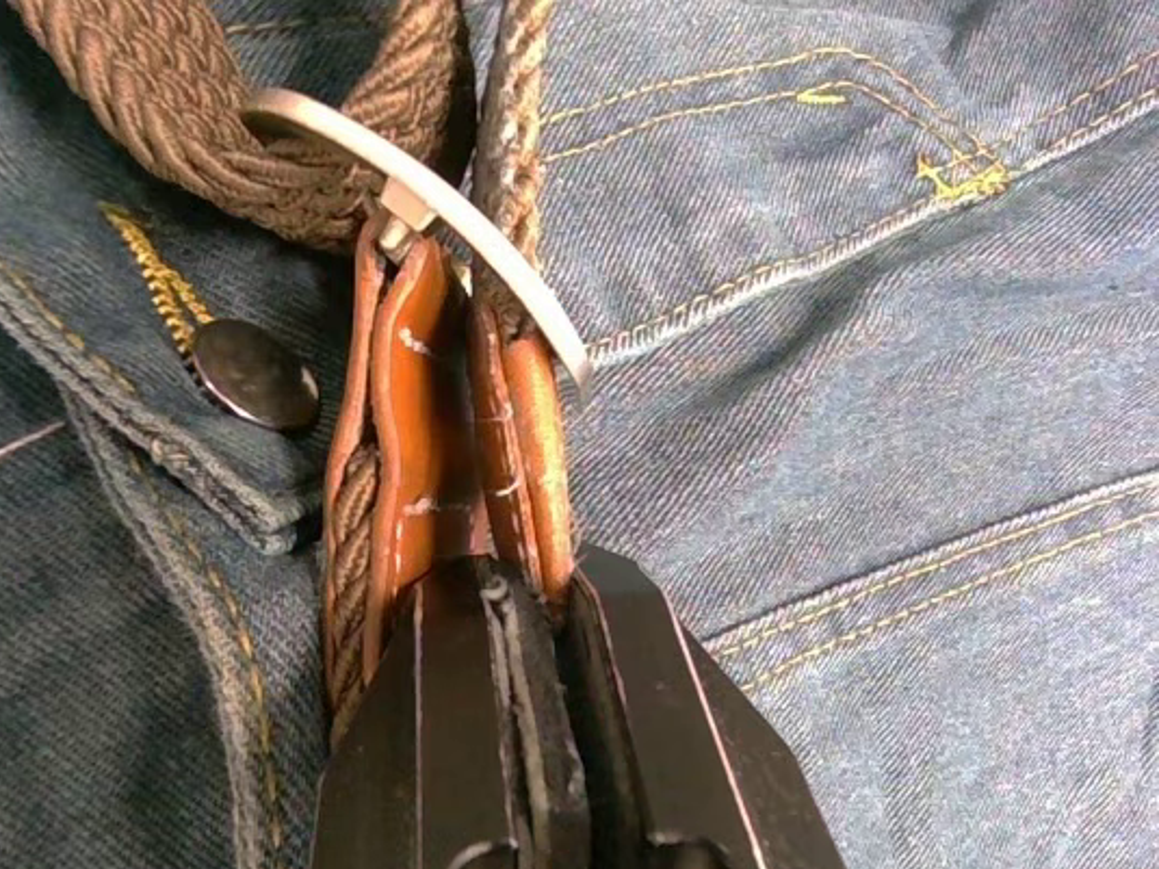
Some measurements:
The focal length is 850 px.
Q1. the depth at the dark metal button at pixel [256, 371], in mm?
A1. The distance from the camera to the dark metal button at pixel [256, 371] is 94 mm.

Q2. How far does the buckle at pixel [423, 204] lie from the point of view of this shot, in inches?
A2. Measured from the camera, the buckle at pixel [423, 204] is 3 in away.

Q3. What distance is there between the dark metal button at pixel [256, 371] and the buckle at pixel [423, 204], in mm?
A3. The segment joining the dark metal button at pixel [256, 371] and the buckle at pixel [423, 204] has a length of 27 mm.

